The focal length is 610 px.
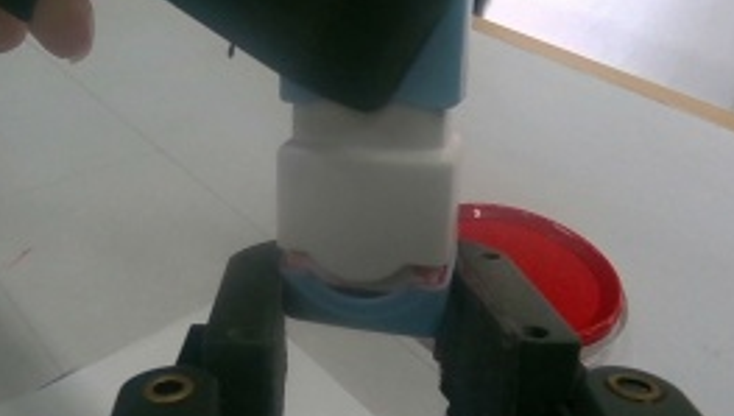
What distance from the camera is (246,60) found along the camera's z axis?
14.84 inches

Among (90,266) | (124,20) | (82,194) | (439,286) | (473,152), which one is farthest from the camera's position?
(124,20)

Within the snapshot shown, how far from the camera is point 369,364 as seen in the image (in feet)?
0.620

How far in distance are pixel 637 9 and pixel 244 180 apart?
1505mm

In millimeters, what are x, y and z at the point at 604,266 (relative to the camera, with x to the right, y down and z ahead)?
(84, 21, 225)

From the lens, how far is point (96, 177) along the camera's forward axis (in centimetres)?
25.1

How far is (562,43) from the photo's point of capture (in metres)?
1.659

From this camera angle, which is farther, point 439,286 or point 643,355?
point 643,355

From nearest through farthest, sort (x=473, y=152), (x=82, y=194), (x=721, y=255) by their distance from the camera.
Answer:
1. (x=82, y=194)
2. (x=721, y=255)
3. (x=473, y=152)

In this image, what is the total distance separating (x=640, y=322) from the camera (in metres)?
0.227

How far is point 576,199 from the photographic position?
29.4cm

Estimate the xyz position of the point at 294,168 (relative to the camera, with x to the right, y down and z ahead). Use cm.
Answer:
(-1.1, -0.5, 8.7)

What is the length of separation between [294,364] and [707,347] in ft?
0.482

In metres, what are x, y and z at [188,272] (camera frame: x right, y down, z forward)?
(-0.064, 0.023, 0.210)

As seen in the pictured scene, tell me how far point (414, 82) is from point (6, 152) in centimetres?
24.1

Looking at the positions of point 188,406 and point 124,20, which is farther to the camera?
point 124,20

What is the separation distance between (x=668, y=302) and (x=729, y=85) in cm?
148.5

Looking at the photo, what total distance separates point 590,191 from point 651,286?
0.223ft

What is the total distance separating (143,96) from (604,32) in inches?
58.87

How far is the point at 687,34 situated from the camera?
1.501m

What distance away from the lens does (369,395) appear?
0.178 m

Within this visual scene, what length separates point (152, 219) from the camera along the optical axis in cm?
23.3

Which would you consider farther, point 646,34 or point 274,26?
point 646,34
